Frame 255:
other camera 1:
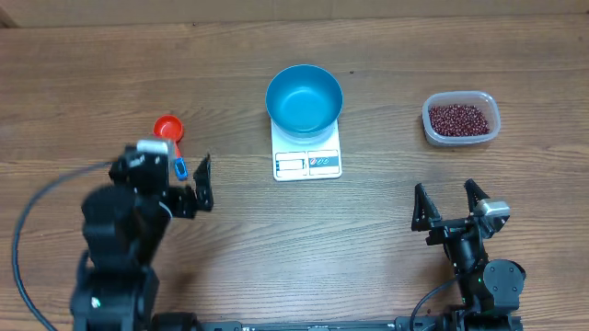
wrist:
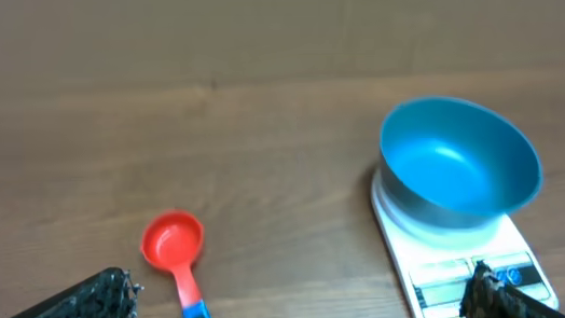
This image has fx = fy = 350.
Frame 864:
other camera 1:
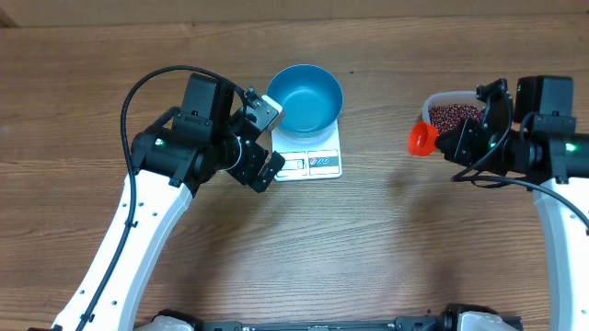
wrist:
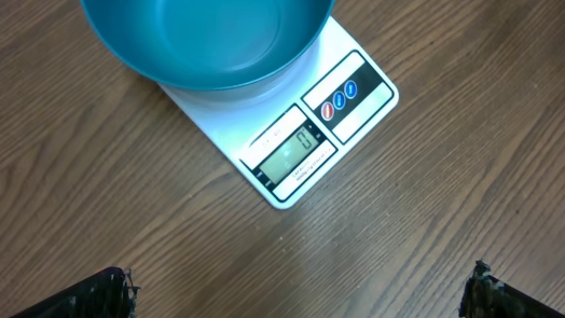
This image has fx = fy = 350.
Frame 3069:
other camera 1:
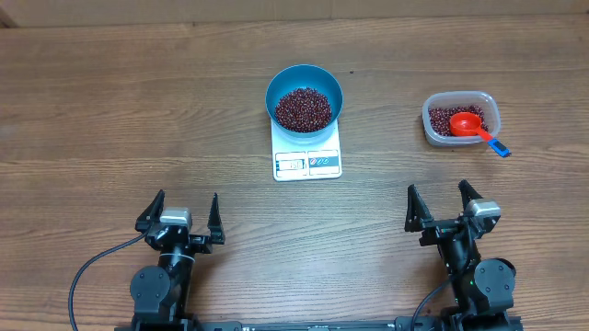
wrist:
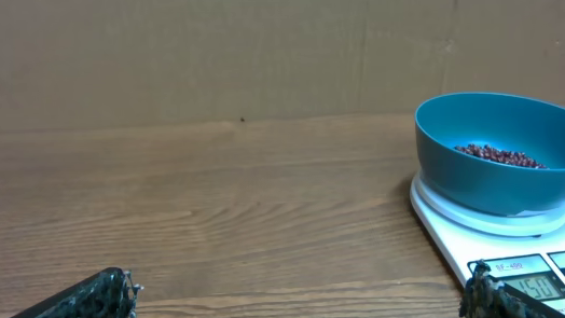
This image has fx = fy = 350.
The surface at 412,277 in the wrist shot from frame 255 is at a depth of 35.4 centimetres.
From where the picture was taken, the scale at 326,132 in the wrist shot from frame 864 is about 30.3 centimetres away.
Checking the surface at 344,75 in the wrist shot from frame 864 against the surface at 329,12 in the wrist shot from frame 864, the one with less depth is the surface at 329,12 in the wrist shot from frame 864.
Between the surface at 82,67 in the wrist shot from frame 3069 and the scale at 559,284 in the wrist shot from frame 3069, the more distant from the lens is the surface at 82,67 in the wrist shot from frame 3069.
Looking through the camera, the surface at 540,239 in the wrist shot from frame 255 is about 40.2 centimetres away.
